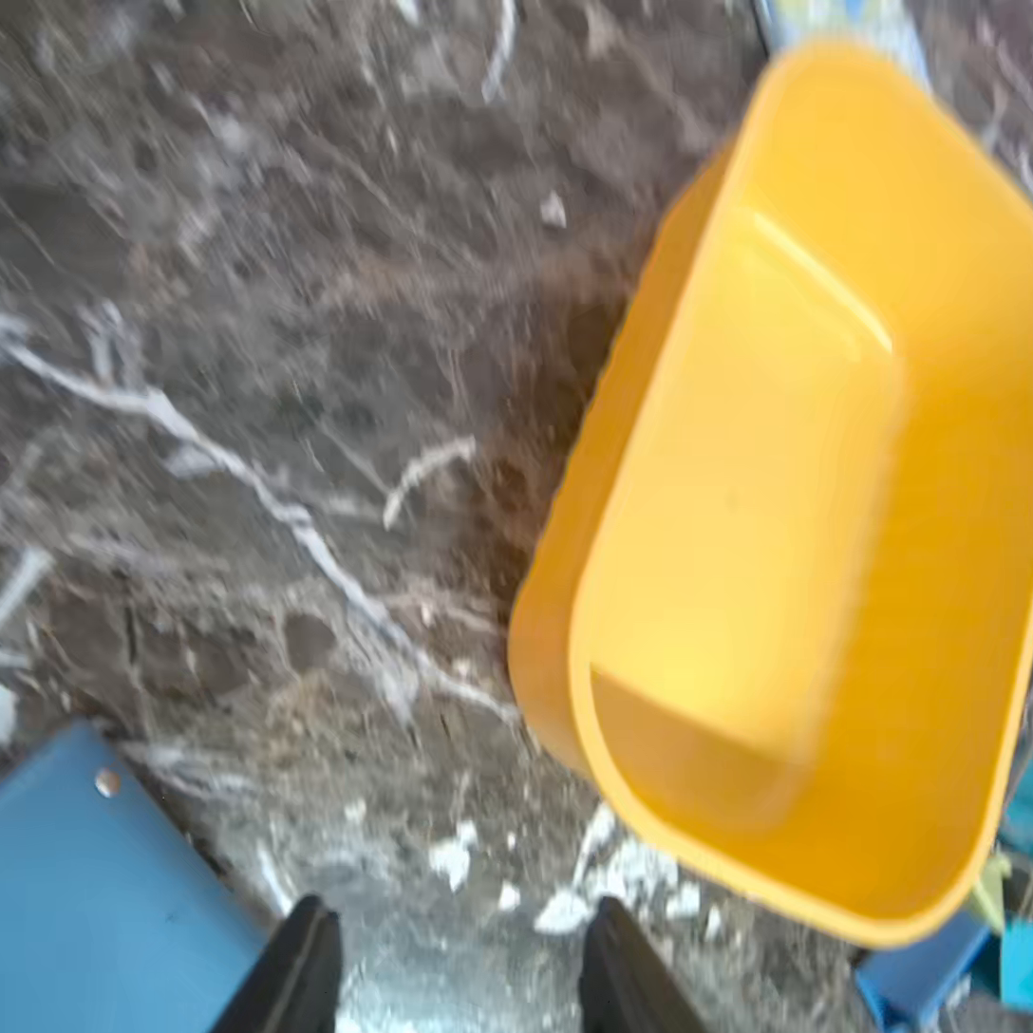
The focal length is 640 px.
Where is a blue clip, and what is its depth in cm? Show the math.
Location: (909, 979)
Edges: (868, 1008), (990, 935)
Apparent size = sqrt((990 - 868)^2 + (1008 - 935)^2) = 142 px
True size ≈ 5.4 cm
Distance from the camera = focal length * true size / apparent size = 640 * 5.4 / 142 = 24.3 cm
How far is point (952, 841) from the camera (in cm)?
19.9
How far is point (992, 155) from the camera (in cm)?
33.5
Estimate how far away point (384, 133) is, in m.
0.215
